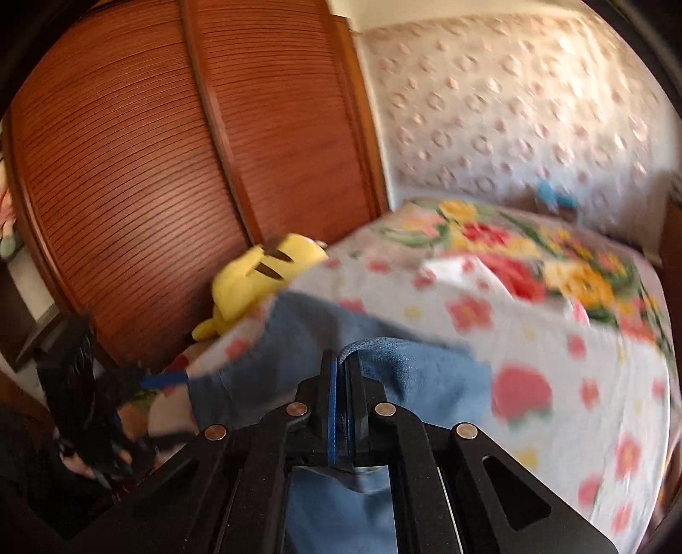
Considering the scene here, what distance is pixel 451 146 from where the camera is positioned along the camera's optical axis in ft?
5.813

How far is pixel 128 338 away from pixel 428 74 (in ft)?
7.794

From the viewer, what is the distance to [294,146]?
3.089 ft

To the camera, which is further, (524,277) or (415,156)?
(415,156)

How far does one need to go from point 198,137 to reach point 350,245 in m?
0.796

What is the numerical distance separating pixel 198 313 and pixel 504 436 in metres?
0.884

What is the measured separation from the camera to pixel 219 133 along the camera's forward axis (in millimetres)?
687

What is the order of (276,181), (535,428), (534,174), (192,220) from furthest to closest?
(534,174) → (276,181) → (192,220) → (535,428)

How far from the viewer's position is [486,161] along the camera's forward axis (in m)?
1.666

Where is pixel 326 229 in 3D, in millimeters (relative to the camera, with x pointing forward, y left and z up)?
(1184, 34, 303)

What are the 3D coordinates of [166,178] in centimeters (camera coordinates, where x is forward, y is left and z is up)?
(62.6, 48.0, 34.3)

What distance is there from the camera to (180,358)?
799mm

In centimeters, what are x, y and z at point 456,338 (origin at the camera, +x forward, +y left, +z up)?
(41.5, -20.1, -6.7)

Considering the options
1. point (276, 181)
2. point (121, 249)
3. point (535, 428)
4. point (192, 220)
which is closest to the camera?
point (535, 428)

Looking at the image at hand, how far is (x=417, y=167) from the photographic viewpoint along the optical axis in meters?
2.083

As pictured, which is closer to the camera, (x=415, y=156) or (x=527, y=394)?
(x=527, y=394)

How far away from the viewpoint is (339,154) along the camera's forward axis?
3.703 ft

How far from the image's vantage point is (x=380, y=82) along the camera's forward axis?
1711 mm

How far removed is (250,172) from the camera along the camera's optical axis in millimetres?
828

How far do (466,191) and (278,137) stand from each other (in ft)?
5.511

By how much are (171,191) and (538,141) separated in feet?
7.131

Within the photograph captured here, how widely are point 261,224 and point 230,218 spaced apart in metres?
0.129

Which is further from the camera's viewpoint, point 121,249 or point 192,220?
point 192,220
